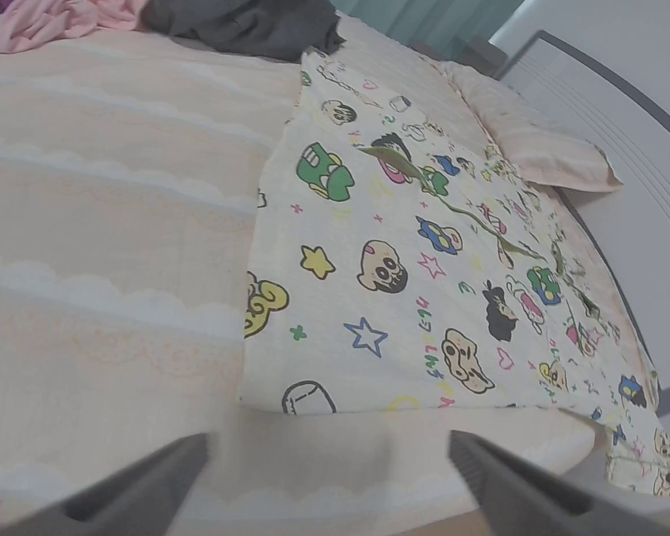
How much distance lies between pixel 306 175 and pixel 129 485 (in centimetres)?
19.6

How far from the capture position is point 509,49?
1160 millimetres

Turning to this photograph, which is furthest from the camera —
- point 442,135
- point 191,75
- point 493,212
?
point 442,135

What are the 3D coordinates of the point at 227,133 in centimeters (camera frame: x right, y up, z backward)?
(-7.9, 10.1, -20.4)

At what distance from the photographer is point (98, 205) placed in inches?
4.91

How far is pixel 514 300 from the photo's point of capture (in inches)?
10.41

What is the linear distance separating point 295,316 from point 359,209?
0.105m

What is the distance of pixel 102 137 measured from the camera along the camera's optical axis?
14.9cm

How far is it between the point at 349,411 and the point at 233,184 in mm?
147

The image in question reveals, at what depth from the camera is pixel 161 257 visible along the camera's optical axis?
0.420 ft

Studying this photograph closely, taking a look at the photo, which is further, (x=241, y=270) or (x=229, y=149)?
(x=229, y=149)

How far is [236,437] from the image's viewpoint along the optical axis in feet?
0.339

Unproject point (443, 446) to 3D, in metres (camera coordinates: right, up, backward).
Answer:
(0.063, -0.100, -0.146)

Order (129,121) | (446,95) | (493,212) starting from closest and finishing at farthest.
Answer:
(129,121)
(493,212)
(446,95)

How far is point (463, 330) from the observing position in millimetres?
204

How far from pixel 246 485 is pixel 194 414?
1.38 inches

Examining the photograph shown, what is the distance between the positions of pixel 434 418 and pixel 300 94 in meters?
0.306

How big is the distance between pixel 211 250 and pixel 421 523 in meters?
0.190

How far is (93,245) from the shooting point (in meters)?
0.113

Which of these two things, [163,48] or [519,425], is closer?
[519,425]

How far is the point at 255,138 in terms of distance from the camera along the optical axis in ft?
0.702

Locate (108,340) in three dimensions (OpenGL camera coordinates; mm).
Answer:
(-90, -27, -97)
